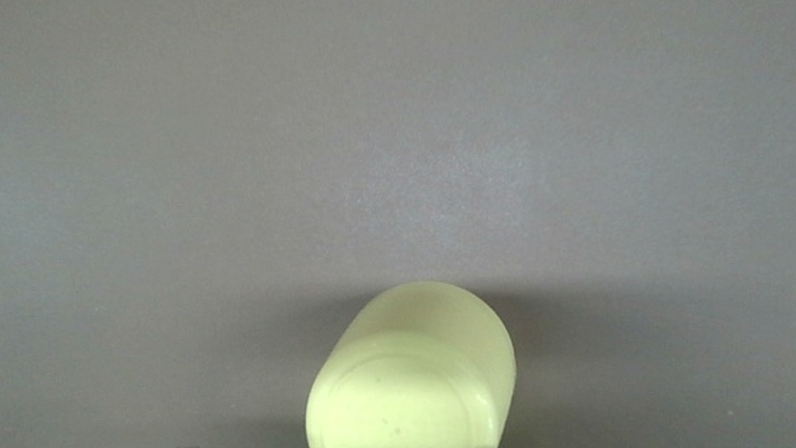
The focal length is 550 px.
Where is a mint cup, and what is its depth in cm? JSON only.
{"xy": [409, 399], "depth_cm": 15.2}
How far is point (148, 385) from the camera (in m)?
0.26
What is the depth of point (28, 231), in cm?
26.2
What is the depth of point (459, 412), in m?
0.15
